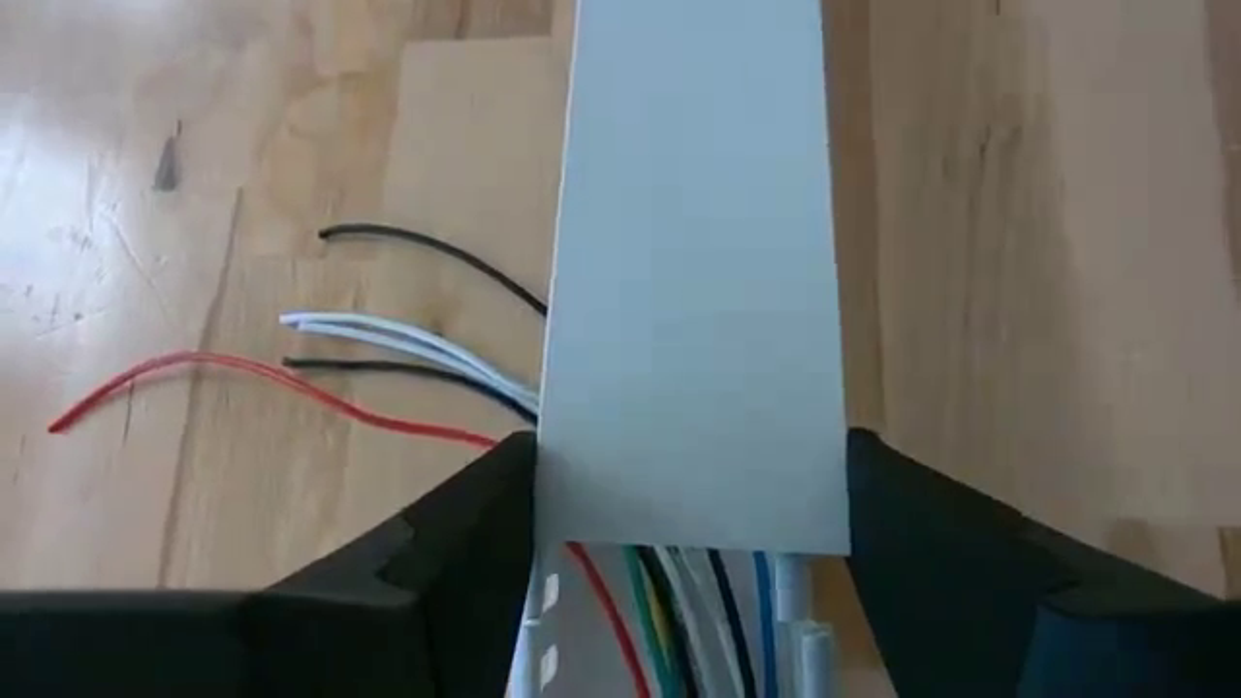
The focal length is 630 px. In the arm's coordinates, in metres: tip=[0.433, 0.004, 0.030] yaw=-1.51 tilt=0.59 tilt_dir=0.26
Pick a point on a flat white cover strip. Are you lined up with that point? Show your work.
Flat white cover strip: pixel (693, 272)
Going straight down, the gripper lands at: (683, 463)
Error right in the image ≈ 0.003 m
Error up in the image ≈ 0.031 m
Image right, in the arm's axes = (cos(yaw), sin(yaw)) = (cos(-1.51), sin(-1.51)) = (0.061, -0.998)
Image up, in the arm's axes = (-sin(yaw), cos(yaw)) = (0.998, 0.061)
Move = error right · image right + error up · image up = 0.003 · (0.061, -0.998) + 0.031 · (0.998, 0.061) = (0.031, -0.001) m
Target = tip + move = (0.433, 0.004) + (0.031, -0.001) = (0.464, 0.003) m
Length of the move = √(0.031² + (-0.001)²) = 0.031 m
Lined up (within 0.02 m)? 0.031 ≥ 0.02, so no
